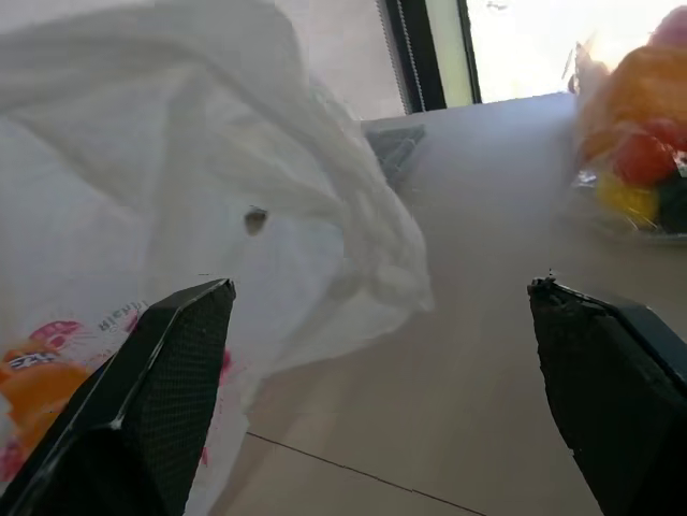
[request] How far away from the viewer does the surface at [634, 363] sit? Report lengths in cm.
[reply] 6.3cm.
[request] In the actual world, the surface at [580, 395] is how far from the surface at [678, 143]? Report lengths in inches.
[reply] 8.9in.
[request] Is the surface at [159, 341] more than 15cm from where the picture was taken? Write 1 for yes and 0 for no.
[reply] 0
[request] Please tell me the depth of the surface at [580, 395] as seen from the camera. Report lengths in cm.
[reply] 7.6cm.
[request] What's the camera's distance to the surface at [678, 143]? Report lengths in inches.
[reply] 9.0in.
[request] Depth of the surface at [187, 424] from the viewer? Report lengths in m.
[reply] 0.071m.
